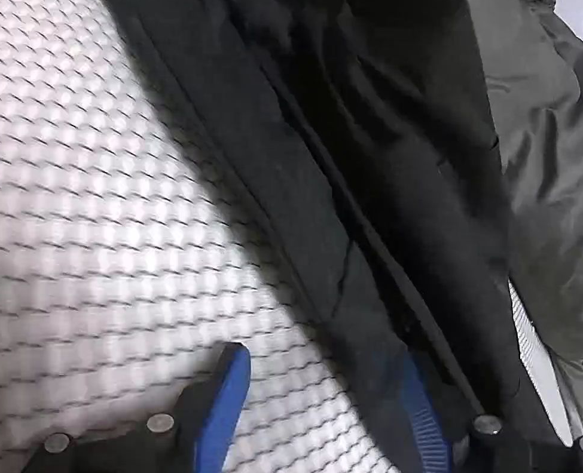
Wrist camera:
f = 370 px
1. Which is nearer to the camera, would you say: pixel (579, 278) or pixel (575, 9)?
Pixel (579, 278)
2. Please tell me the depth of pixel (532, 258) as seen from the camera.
45.3 cm
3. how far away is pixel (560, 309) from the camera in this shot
45.2 cm
